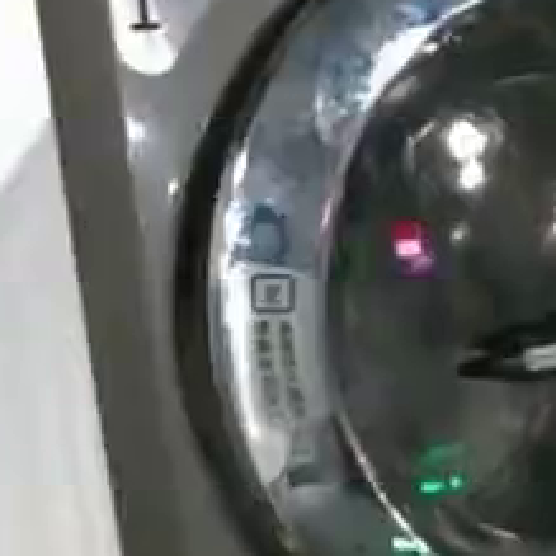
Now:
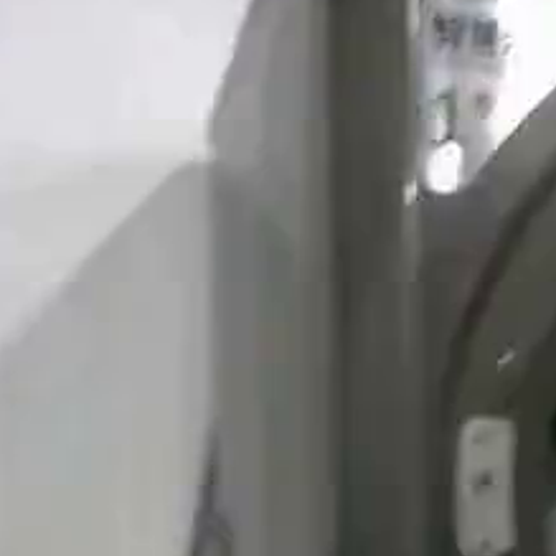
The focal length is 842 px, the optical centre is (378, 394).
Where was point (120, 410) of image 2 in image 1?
[34, 363]
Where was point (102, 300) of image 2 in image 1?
[1, 261]
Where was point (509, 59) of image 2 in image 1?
out of view
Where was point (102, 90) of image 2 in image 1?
out of view
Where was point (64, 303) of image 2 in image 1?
out of view
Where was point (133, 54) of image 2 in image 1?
out of view
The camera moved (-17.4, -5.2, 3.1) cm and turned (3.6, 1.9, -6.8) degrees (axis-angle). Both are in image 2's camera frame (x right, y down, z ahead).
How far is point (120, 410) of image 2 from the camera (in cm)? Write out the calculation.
In image 1: (34, 363)
Lens distortion: small
Without the rotation = (34, 363) rotated by (-3.6, -1.9, 6.8) degrees = (5, 373)
Disparity in x = 5 − 120 = -115 px
Pixels from centre = 5 − 378 = -373 px
Depth = (focal length × move right − pixels from centre × move ahead) ÷ disparity = (842 × (-17.4) − (-373) × 3.1) ÷ (-115) = (-14650.8 − (-1156.3)) ÷ (-115) = -13494.5 ÷ (-115) = 117.3 cm
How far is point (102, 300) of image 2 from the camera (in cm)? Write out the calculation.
In image 1: (1, 261)
Lens distortion: small
Without the rotation = (1, 261) rotated by (-3.6, -1.9, 6.8) degrees = (-14, 268)
Disparity in x = -14 − 102 = -116 px
Pixels from centre = -14 − 378 = -392 px
Depth = (focal length × move right − pixels from centre × move ahead) ÷ disparity = (842 × (-17.4) − (-392) × 3.1) ÷ (-116) = (-14650.8 − (-1215.2)) ÷ (-116) = -13435.6 ÷ (-116) = 115.8 cm
